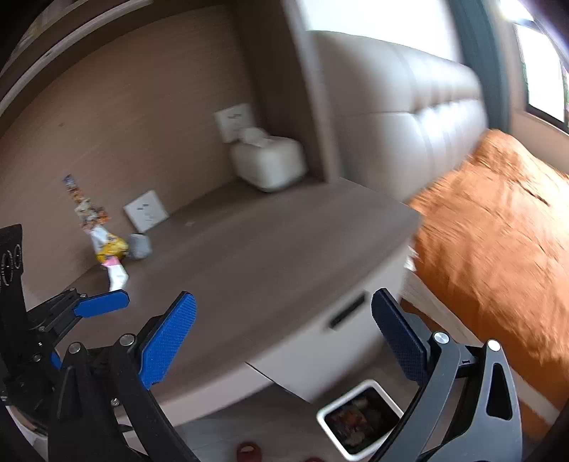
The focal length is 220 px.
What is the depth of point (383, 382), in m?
0.696
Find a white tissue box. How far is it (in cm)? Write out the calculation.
Position in the image: (271, 166)
Edge pixels: (264, 138), (274, 191)
Span in the image = sqrt((274 - 264)^2 + (191 - 138)^2) = 54 px
Actual span ≈ 10.9 cm
Depth = focal length * actual span / span in the image = 220 * 10.9 / 54 = 44.4 cm
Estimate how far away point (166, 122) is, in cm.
40.4
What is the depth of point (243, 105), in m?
0.477
